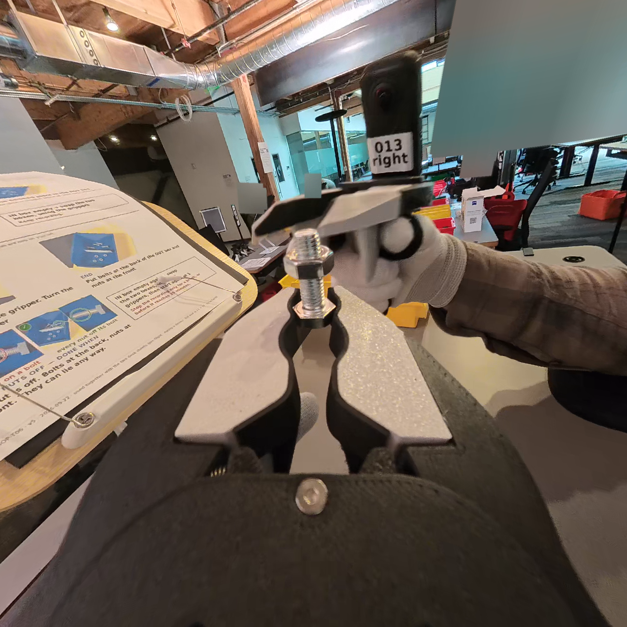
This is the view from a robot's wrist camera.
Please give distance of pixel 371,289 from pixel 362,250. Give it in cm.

Approximately 6.8 cm.

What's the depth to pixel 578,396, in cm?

I'd say 29.5 cm.

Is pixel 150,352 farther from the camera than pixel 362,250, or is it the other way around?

Pixel 150,352 is deeper.

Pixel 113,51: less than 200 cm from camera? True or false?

false

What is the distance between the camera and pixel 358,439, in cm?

About 6.9 cm.

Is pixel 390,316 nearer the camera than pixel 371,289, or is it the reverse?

Pixel 371,289, I think.

